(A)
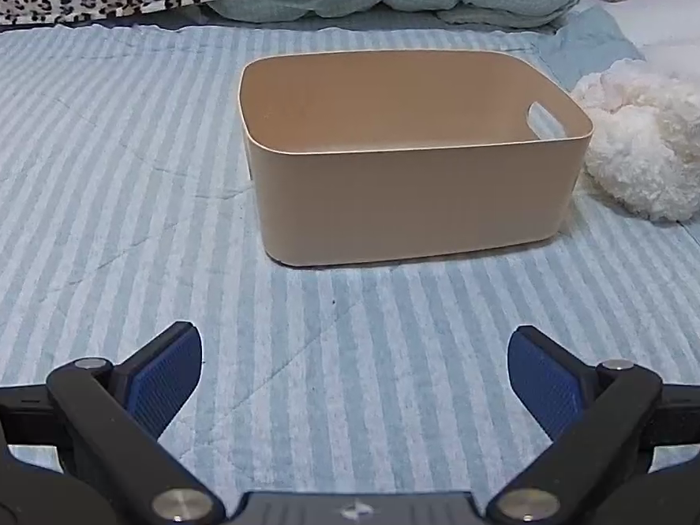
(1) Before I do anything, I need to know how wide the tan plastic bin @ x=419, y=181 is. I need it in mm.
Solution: About 269 mm.
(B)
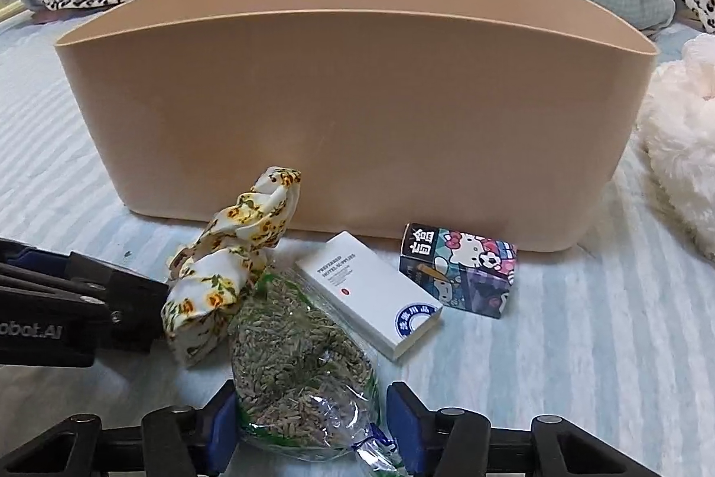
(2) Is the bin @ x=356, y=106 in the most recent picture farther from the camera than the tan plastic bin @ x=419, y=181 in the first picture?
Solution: No.
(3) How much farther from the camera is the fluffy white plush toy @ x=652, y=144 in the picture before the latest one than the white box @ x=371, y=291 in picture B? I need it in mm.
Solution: 362 mm.
